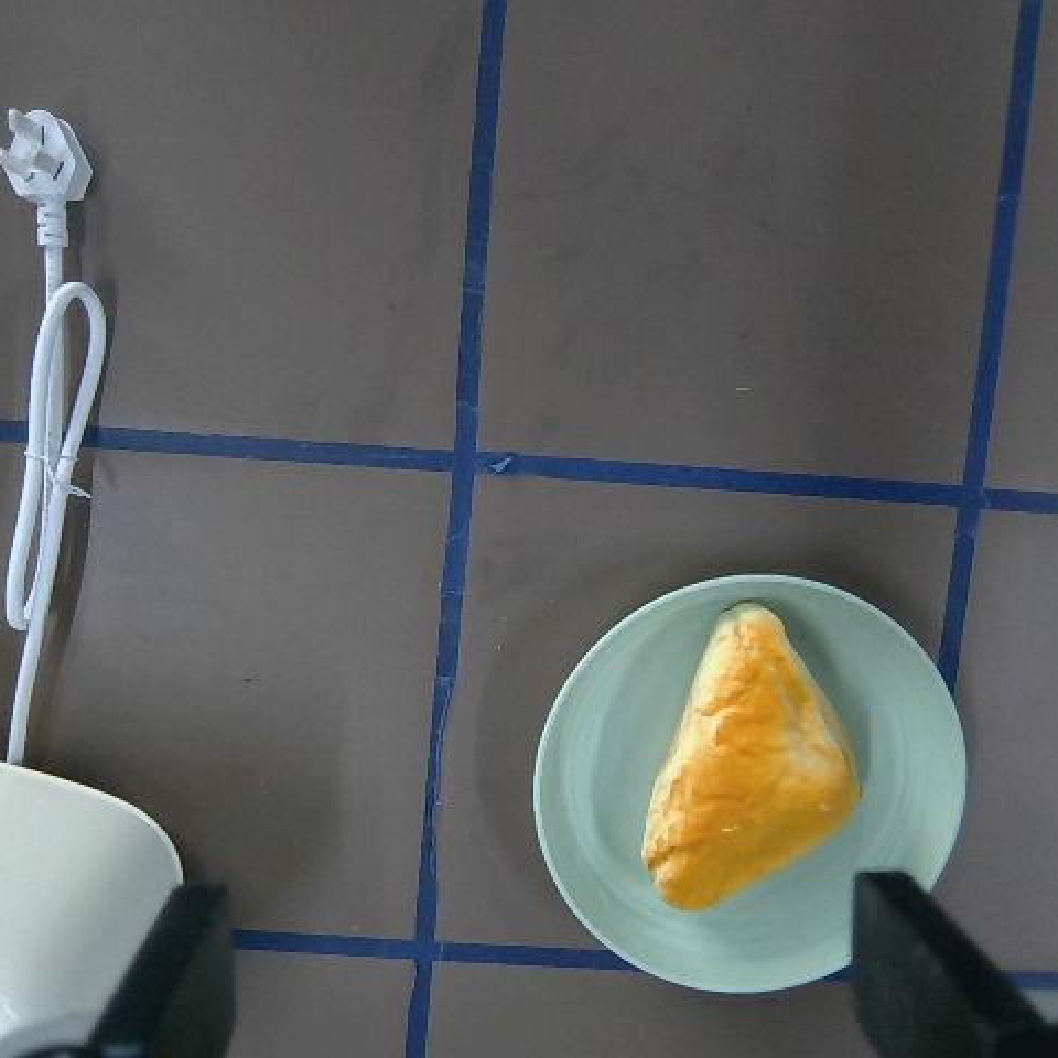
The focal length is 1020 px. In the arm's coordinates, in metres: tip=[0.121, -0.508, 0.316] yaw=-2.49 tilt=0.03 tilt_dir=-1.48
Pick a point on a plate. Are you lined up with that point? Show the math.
Plate: at (779, 935)
Spot straight below the gripper: (477, 607)
Gap right in the image ≈ 0.143 m
Gap up in the image ≈ -0.162 m
Image right, in the arm's axes = (cos(yaw), sin(yaw)) = (cos(-2.49), sin(-2.49)) = (-0.795, -0.606)
Image up, in the arm's axes = (-sin(yaw), cos(yaw)) = (0.606, -0.795)
Move = gap right × image right + gap up × image up = 0.143 × (-0.795, -0.606) + (-0.162) × (0.606, -0.795) = (-0.212, 0.042) m
New position = tip + move = (0.121, -0.508) + (-0.212, 0.042) = (-0.091, -0.466) m
Length of the move = √((-0.212)² + 0.042²) = 0.216 m
Lined up (within 0.02 m)? 0.216 ≥ 0.02, so no
